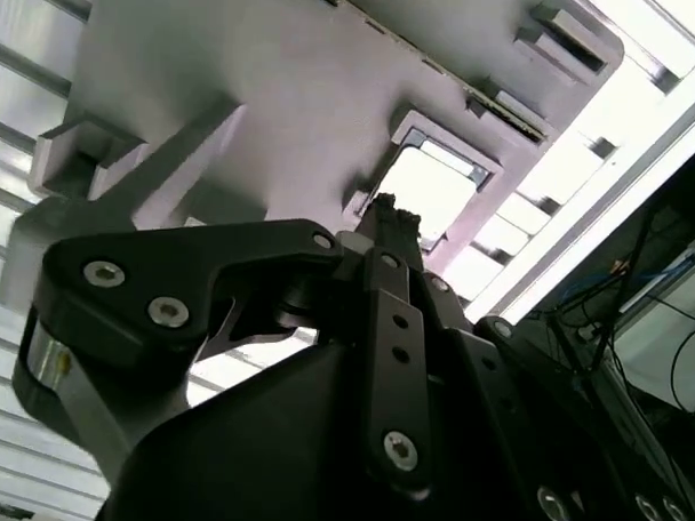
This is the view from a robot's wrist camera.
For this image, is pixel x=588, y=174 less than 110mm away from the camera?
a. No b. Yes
a
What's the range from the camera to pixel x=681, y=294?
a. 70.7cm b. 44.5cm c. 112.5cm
c
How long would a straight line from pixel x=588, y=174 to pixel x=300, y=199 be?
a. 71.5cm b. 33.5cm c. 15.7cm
c
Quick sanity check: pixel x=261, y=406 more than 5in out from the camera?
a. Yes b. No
b
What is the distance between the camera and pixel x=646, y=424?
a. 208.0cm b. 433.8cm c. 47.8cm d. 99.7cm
d
